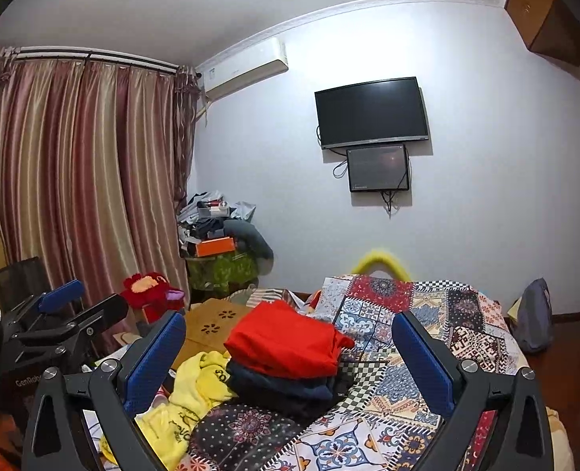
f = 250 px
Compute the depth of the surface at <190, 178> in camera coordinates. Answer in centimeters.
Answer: 225.5 cm
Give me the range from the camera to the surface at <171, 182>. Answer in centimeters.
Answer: 192.2 cm
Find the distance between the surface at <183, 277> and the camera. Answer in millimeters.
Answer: 1859 mm
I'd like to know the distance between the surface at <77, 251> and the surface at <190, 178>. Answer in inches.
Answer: 52.4 in
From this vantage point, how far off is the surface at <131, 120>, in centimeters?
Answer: 154.4 cm
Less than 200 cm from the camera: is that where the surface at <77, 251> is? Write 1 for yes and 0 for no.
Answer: 1
